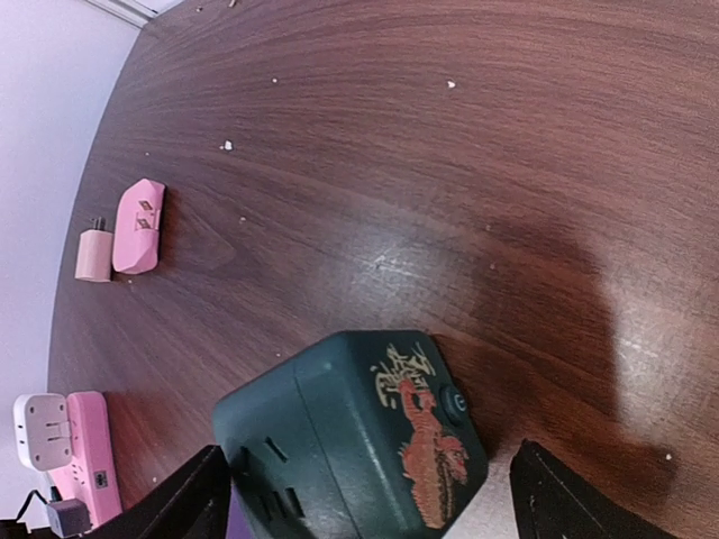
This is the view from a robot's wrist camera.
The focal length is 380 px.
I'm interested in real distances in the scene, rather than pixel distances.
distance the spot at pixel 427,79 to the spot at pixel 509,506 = 17 cm.
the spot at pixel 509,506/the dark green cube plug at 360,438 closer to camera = The dark green cube plug at 360,438.
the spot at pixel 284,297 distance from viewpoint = 17 cm.
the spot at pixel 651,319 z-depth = 9 cm.
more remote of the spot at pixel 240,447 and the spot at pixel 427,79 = The spot at pixel 427,79.
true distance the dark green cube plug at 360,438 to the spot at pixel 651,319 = 9 cm.
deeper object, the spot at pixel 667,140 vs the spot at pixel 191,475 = The spot at pixel 667,140.
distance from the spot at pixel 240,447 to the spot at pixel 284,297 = 8 cm.
